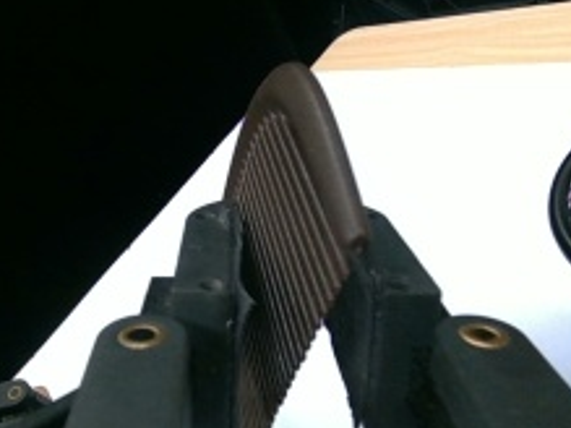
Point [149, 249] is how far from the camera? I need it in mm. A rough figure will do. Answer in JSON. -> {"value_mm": 495}
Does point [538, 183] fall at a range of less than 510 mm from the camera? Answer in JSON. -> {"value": true}
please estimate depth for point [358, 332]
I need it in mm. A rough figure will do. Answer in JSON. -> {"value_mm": 83}
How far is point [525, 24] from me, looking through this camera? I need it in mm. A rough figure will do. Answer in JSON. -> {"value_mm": 467}
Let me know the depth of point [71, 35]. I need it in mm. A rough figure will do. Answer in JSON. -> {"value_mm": 1124}
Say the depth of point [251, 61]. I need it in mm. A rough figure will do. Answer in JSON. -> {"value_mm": 1471}
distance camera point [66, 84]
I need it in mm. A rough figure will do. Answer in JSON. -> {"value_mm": 1135}
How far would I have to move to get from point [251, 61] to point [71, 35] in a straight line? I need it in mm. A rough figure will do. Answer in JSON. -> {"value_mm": 492}
